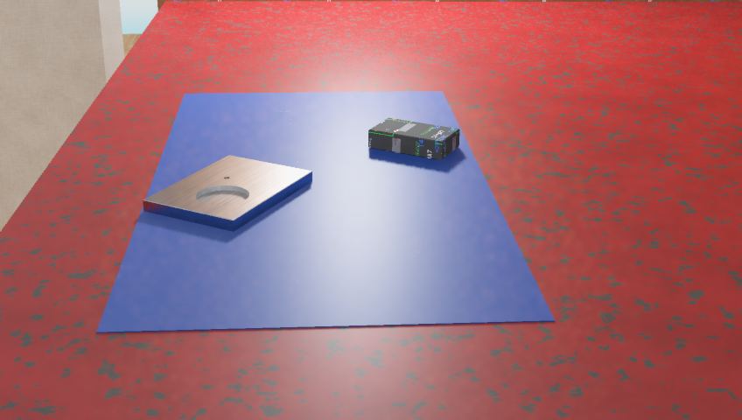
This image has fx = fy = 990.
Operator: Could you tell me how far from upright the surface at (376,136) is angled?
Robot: 0°
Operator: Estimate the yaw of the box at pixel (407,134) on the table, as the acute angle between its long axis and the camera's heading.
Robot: 64°
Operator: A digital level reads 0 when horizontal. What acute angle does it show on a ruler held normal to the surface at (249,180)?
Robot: 90°
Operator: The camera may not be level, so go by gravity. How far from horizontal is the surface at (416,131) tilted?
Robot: 0°
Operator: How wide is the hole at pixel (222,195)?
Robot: 4.0 centimeters
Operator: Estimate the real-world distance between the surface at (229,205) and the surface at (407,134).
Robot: 19.6 centimeters
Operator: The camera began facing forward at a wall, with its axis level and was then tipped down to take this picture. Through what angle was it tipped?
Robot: 23°
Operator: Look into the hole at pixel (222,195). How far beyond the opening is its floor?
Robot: 0.4 centimeters
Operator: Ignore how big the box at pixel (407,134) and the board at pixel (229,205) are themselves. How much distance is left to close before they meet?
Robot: 9.4 centimeters
